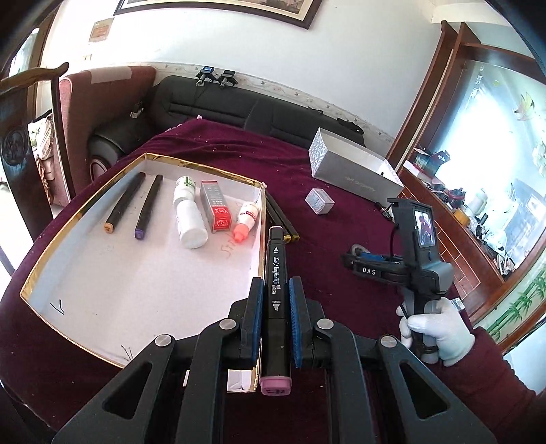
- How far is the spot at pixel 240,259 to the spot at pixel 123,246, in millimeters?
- 152 millimeters
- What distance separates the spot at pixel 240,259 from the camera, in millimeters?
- 266 millimeters
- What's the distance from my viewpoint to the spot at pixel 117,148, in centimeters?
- 90.0 centimeters
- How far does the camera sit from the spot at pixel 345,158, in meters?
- 0.517 meters
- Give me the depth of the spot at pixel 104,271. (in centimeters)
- 17.2 centimeters
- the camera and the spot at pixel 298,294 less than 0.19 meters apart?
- yep
